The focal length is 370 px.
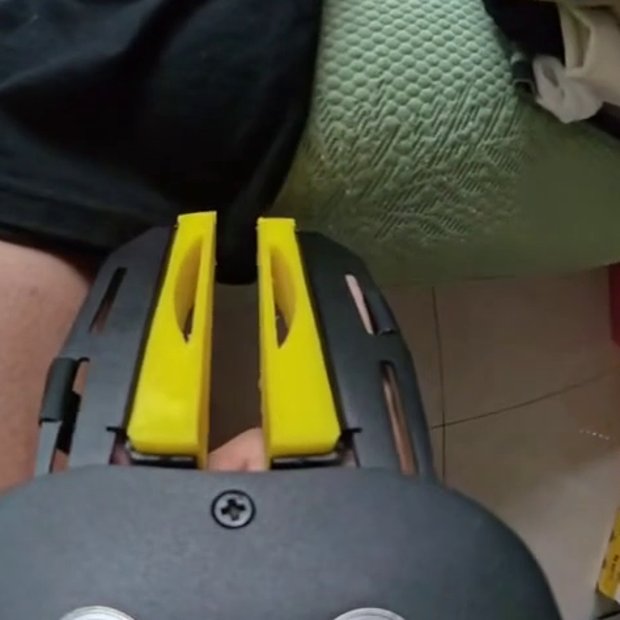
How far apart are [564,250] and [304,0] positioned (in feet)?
0.745

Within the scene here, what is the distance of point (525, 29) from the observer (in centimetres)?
13.4

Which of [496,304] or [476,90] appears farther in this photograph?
[496,304]

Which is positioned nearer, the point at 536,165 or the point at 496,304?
the point at 536,165

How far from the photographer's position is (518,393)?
681mm

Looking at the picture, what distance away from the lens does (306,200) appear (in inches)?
6.80

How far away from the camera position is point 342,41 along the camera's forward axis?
5.82 inches

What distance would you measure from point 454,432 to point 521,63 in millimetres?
643

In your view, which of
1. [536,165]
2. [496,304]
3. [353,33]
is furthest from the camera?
[496,304]

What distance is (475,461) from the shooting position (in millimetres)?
666

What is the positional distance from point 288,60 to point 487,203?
0.424 ft

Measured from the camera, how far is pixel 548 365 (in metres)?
0.691

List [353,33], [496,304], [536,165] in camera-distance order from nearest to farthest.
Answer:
[353,33]
[536,165]
[496,304]

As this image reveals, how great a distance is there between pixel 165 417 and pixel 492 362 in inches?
28.53

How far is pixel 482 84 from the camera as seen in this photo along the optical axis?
157 millimetres

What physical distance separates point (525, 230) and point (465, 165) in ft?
0.215

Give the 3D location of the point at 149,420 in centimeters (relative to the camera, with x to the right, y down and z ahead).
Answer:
(-2.9, 2.2, 6.4)

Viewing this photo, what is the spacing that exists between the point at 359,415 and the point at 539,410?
0.792m

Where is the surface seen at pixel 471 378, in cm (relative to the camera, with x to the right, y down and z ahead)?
(30.5, 13.6, 67.3)

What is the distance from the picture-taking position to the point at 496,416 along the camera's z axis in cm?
67.4

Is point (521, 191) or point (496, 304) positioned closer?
point (521, 191)

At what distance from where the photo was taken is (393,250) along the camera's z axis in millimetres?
199

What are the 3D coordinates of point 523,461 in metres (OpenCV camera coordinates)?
(0.439, 0.319, 0.675)
